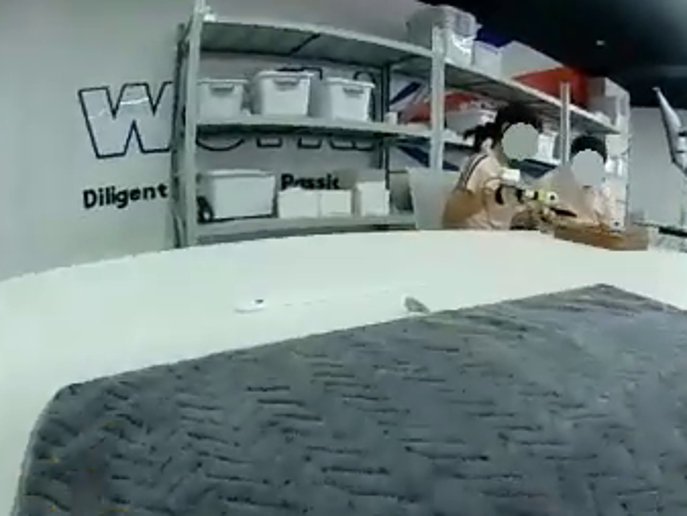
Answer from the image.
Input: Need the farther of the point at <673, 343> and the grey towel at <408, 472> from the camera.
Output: point at <673, 343>
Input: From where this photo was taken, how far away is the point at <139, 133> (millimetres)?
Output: 2369
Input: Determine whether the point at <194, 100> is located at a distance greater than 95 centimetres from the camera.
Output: yes
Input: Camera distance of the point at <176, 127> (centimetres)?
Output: 244.4
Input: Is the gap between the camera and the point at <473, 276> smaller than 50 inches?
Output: yes
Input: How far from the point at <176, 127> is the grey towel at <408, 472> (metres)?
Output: 2.666
